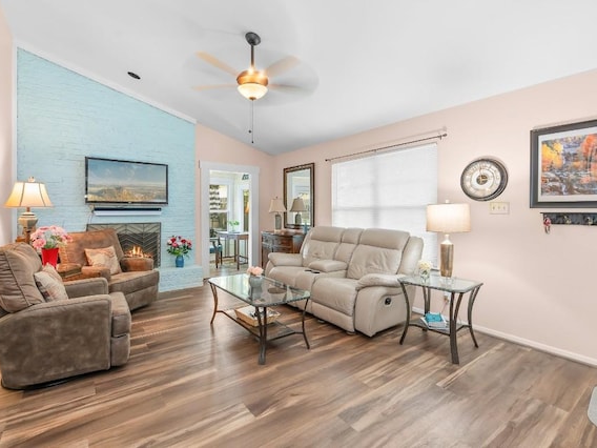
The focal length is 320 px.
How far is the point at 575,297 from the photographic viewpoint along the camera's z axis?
8.86ft

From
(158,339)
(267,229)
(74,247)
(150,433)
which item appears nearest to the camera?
(150,433)

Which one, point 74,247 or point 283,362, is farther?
point 74,247

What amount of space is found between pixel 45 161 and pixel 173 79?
210cm

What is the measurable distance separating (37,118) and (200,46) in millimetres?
2690

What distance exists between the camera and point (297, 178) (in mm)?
5970

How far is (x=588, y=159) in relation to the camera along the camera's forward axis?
2615 millimetres

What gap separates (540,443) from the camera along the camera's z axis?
175 cm

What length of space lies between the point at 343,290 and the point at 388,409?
1395mm

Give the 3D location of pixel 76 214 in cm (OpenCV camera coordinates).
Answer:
(-320, -14, 460)

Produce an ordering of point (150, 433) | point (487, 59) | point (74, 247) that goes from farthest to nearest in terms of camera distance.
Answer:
point (74, 247) > point (487, 59) > point (150, 433)

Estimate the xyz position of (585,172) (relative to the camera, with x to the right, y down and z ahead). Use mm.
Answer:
(2430, -430, 2630)

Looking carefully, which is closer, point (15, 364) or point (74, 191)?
point (15, 364)

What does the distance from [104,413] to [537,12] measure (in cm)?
390

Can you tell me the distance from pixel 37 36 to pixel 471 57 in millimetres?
4881

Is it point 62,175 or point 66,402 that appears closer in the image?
point 66,402

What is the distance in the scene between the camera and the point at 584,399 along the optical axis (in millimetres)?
2148

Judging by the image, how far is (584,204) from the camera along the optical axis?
263 centimetres

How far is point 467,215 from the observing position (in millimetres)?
3005

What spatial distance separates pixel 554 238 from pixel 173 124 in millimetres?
5430

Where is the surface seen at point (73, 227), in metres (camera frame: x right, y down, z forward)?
(-3.23, 0.05, 4.56)

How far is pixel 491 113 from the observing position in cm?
320

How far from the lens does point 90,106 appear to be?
4.66 metres
